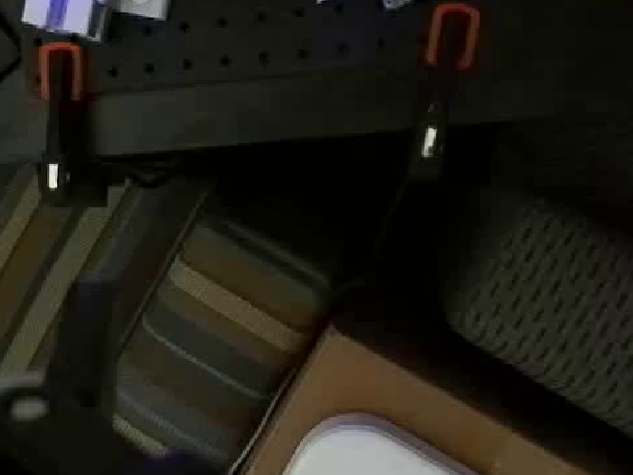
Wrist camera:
[request] So how far away from us is the surface at [137, 366] in this picture (inches)? Roughly is fine. Use a full sentence.
[reply] The distance from the camera to the surface at [137, 366] is 31 inches.
[request] What's the camera's distance to the surface at [73, 19] (inches)? Roughly is fine. Use a full sentence.
[reply] The photo places the surface at [73, 19] at a depth of 19 inches.
[request] Who's closer to the camera, the surface at [9, 40] or the surface at [619, 280]? Use a full sentence.
[reply] Depth-wise, of the surface at [9, 40] and the surface at [619, 280], the nearer is the surface at [9, 40].
